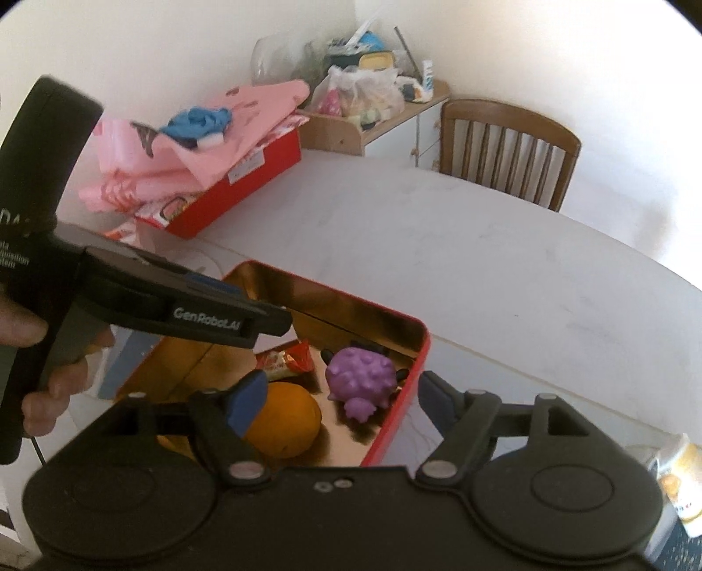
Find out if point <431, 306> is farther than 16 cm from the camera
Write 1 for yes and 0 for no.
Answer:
1
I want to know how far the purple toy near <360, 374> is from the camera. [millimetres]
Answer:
214 mm.
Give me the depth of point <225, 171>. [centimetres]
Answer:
32.1 cm.
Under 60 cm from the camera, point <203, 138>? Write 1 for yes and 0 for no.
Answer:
1
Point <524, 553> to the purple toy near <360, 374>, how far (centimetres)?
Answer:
18.2 cm.
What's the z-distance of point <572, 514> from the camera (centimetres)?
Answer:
3.7 cm.
